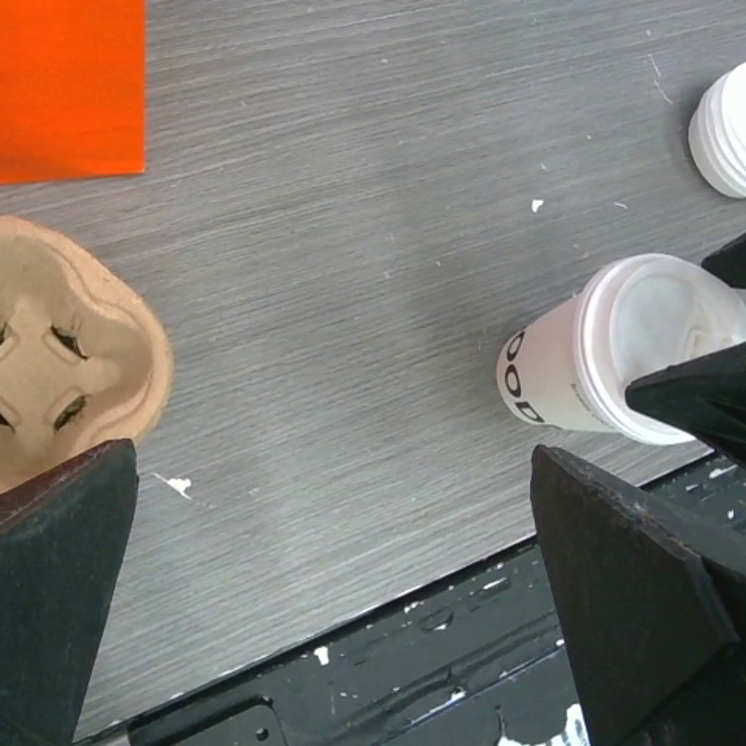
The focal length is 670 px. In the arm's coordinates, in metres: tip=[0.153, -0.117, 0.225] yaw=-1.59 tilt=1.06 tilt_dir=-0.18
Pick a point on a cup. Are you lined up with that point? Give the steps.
Cup: pixel (656, 314)
Where the gripper would land if it went straight down: (223, 476)
Offset right in the image ≈ 0.177 m
Offset up in the image ≈ 0.070 m
Image right, in the arm's axes = (cos(yaw), sin(yaw)) = (cos(-1.59), sin(-1.59)) = (-0.019, -1.000)
Image up, in the arm's axes = (-sin(yaw), cos(yaw)) = (1.000, -0.019)
Move = offset right × image right + offset up × image up = 0.177 × (-0.019, -1.000) + 0.070 × (1.000, -0.019) = (0.067, -0.178) m
New position = tip + move = (0.153, -0.117) + (0.067, -0.178) = (0.220, -0.295) m
Distance to move = √(0.067² + (-0.178)²) = 0.190 m
Lined up (within 0.02 m)? 0.190 ≥ 0.02, so no
